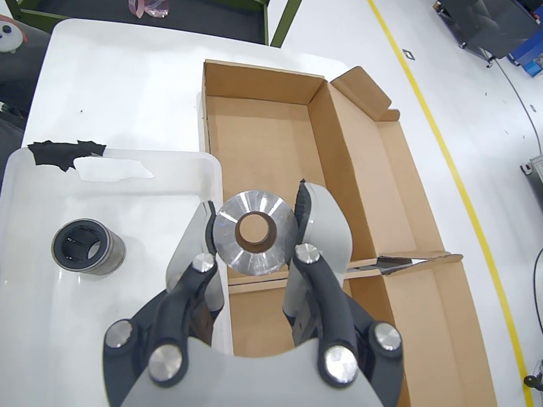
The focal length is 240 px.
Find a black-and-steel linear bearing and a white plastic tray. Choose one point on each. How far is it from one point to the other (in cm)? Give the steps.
Black-and-steel linear bearing: pixel (88, 247), depth ≈ 25.9 cm
White plastic tray: pixel (120, 162), depth ≈ 24.7 cm
Offset in the image plane ≈ 10.4 cm
Depth offset = 25.9 - 24.7 = 1.2 cm
Straight-line distance = sqrt(offset in the image plane^2 + depth offset^2) = sqrt(10.4^2 + 1.2^2) = 10.5 cm
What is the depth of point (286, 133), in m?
0.427
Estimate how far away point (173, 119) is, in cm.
37.6
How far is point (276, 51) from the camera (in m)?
0.496
